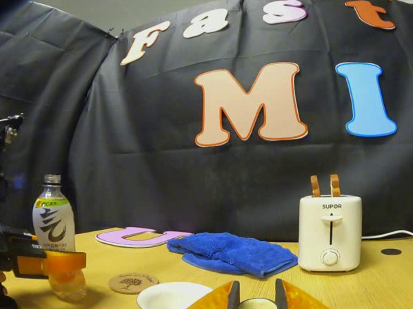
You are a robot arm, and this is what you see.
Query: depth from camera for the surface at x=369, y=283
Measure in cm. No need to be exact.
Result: 25
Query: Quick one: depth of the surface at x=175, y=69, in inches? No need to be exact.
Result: 37
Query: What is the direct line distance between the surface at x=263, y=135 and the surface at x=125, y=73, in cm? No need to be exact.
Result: 88
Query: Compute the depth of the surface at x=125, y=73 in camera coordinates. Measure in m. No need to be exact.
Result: 1.10
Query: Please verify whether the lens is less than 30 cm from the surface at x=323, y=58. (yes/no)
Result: no
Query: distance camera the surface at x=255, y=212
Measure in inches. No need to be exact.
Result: 29
